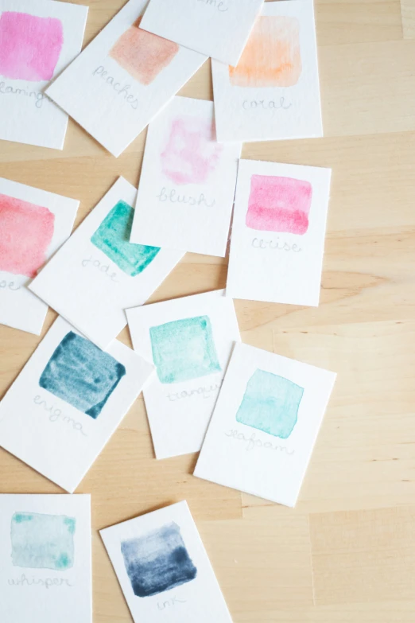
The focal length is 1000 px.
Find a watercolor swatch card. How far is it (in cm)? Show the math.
Location: (104, 270)
Edge pixels: (75, 325), (136, 190)
Span in the image = √((136 − 75)² + (325 − 190)²) = 148 px
True span ≈ 8.7 cm
Depth = focal length × true span ÷ span in the image = 1000 × 8.7 ÷ 148 = 58.8 cm
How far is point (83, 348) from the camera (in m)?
0.591
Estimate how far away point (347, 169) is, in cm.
58.9
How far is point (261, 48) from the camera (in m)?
0.580
